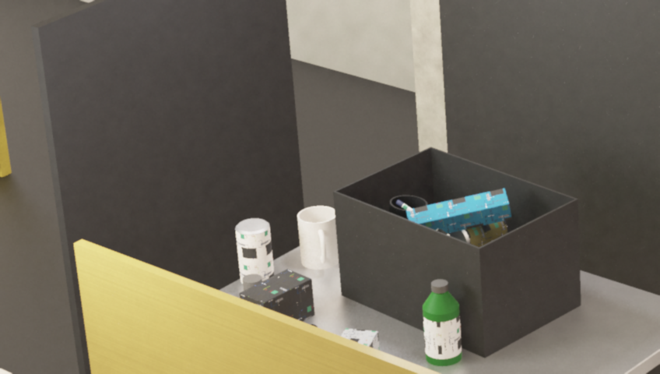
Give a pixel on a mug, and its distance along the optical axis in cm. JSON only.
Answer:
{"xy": [317, 238], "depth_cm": 432.7}

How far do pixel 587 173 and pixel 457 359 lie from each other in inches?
27.46

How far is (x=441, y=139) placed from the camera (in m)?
6.947

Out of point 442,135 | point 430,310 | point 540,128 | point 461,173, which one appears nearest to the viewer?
point 430,310

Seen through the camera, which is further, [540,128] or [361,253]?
[540,128]

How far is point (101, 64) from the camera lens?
423.9cm

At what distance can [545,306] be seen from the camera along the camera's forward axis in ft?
13.348

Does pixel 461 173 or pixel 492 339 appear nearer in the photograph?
pixel 492 339

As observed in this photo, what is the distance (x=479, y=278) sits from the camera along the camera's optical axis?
3.924 m

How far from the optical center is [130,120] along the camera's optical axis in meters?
4.332

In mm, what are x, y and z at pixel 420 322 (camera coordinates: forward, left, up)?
(4094, -167, -251)

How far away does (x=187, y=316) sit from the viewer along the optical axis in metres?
3.846

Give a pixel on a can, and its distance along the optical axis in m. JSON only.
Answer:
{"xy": [254, 248], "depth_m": 4.264}

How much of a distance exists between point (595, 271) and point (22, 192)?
283.2 cm

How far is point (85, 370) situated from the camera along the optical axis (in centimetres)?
440.3

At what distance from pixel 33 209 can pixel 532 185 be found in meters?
3.023

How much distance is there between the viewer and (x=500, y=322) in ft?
13.092

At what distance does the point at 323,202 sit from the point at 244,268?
2469 mm

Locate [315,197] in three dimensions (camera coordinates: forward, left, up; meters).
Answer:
(6.786, 0.044, -0.032)
